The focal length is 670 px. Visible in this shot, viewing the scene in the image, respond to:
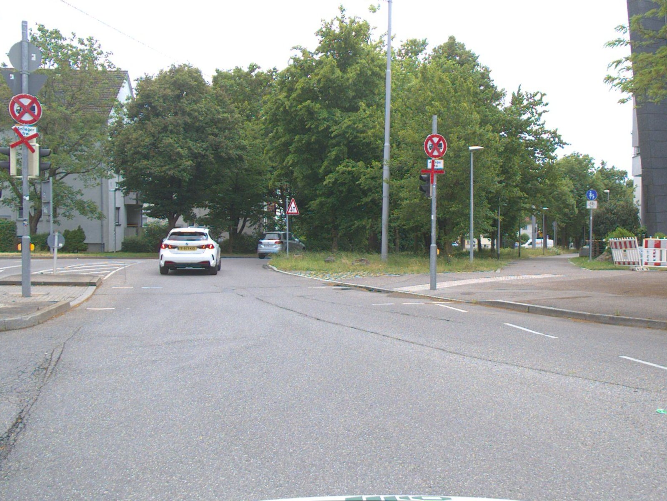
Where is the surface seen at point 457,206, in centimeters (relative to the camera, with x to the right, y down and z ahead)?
(458, -155, 2465)

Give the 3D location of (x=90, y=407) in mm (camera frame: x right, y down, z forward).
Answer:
(-2089, 1282, 5898)

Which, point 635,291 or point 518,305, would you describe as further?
point 635,291

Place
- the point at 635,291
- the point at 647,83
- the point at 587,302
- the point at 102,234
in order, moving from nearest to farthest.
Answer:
the point at 587,302 < the point at 635,291 < the point at 647,83 < the point at 102,234

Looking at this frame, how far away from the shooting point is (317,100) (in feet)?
112

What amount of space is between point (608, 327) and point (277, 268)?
1696 centimetres

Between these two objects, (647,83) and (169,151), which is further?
(169,151)

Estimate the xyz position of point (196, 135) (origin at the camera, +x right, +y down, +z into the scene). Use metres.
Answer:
(-8.78, -7.03, 43.53)

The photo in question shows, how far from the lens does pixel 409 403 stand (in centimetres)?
583

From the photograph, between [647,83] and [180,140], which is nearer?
[647,83]

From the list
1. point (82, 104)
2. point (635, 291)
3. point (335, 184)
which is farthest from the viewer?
point (82, 104)

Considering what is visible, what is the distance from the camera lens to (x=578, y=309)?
1231cm

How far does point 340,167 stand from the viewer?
33945 millimetres

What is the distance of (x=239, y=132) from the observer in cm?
4293

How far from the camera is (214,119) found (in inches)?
1643

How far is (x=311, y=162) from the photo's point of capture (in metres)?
32.2

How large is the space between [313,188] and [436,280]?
51.5ft

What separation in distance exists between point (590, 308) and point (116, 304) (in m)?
9.21

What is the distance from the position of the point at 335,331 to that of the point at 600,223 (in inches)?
1205

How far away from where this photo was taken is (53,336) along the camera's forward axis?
9745 millimetres

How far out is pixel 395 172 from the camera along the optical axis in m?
30.8

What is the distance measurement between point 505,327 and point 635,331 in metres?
2.07

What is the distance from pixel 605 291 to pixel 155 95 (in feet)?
103
